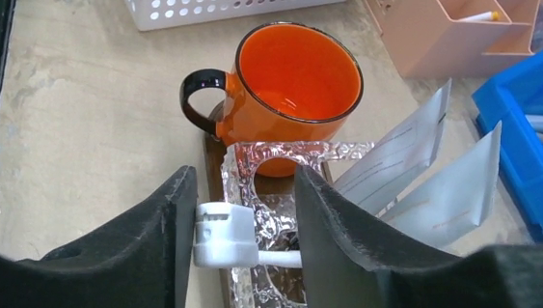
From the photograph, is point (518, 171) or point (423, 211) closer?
point (423, 211)

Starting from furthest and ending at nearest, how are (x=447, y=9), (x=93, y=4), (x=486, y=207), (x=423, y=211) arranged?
(x=447, y=9) → (x=93, y=4) → (x=423, y=211) → (x=486, y=207)

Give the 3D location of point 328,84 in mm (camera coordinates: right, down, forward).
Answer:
(43, -53, 319)

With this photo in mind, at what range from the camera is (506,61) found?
501mm

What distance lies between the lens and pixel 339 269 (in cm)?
7.3

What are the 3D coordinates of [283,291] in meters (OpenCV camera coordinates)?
(0.005, 0.067, 0.209)

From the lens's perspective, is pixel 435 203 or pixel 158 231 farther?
pixel 435 203

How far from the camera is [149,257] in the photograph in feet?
0.250

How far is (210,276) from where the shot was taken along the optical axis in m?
0.305

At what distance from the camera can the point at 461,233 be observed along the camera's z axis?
0.521 feet

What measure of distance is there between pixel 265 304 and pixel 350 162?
10.1 centimetres

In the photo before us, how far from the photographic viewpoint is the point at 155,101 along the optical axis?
36.6 centimetres

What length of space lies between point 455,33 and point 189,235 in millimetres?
397

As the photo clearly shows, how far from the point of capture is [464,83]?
506 mm

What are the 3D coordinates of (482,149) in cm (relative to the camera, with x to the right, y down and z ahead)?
(8.5, -0.2, 17.4)

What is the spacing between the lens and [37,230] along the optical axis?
0.286 meters

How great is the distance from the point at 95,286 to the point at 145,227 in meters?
0.039

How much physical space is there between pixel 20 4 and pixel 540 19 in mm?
564

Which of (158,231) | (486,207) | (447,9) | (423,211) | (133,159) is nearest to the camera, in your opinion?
(158,231)

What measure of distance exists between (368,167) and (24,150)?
25.7 cm

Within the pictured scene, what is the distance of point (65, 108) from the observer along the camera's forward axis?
1.107 ft

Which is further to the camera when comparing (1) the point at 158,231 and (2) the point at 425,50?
(2) the point at 425,50

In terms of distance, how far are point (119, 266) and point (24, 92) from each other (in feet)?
1.099
